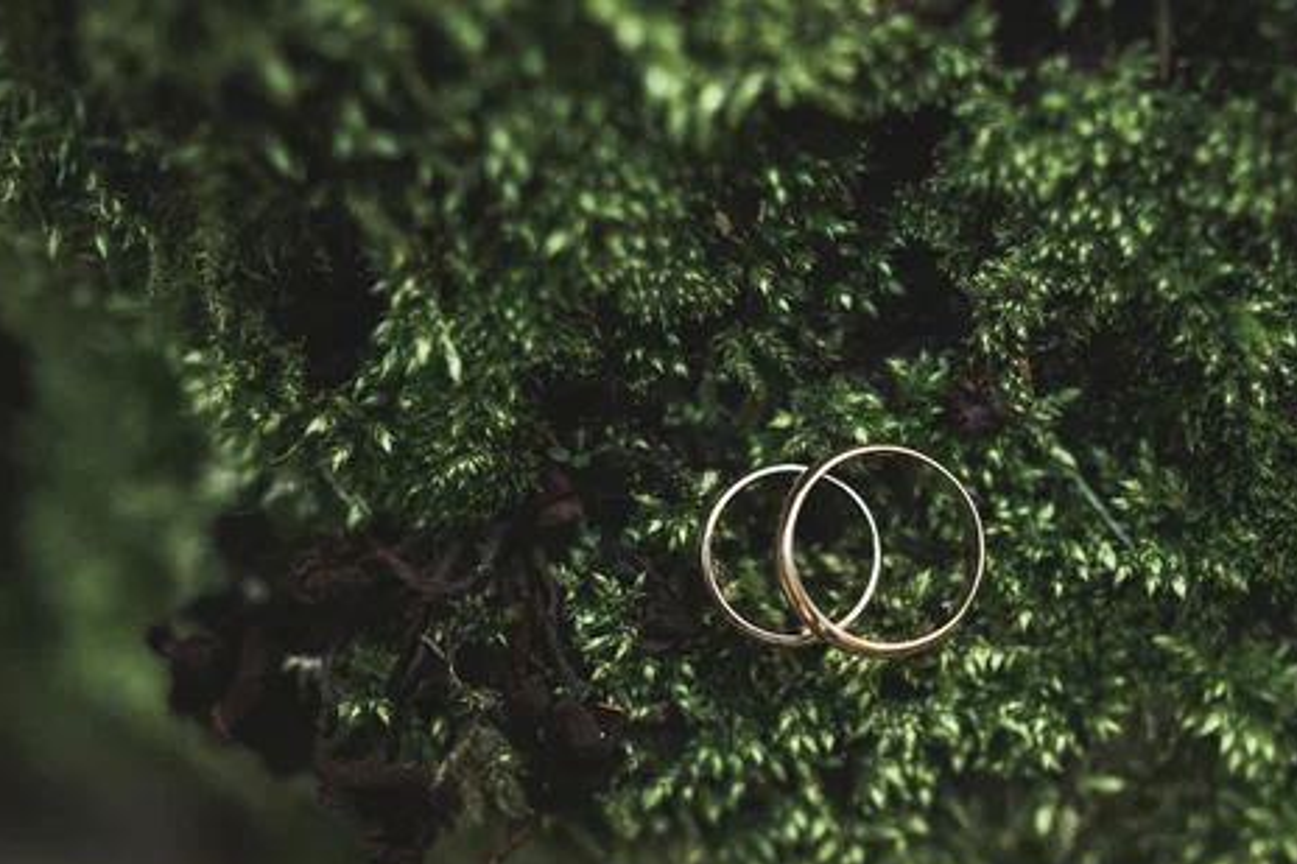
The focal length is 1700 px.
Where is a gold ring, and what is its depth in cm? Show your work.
Position in the image: (837, 627)
Edge pixels: (781, 518), (971, 602)
Size in pixels = √((971 - 781)² + (602 - 518)²) = 208 px
Actual size ≈ 2.1 cm
Distance from the camera = focal length × actual size / size in pixels = 1700 × 2.1 / 208 = 17.2 cm
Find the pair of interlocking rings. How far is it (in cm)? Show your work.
Position in the image: (795, 577)
Edge pixels: (700, 555), (985, 563)
Size in pixels = √((985 - 700)² + (563 - 555)²) = 285 px
Actual size ≈ 2.9 cm
Distance from the camera = focal length × actual size / size in pixels = 1700 × 2.9 / 285 = 17.3 cm
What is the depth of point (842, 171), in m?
0.168
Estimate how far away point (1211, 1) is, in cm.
16.0
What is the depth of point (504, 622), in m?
0.181
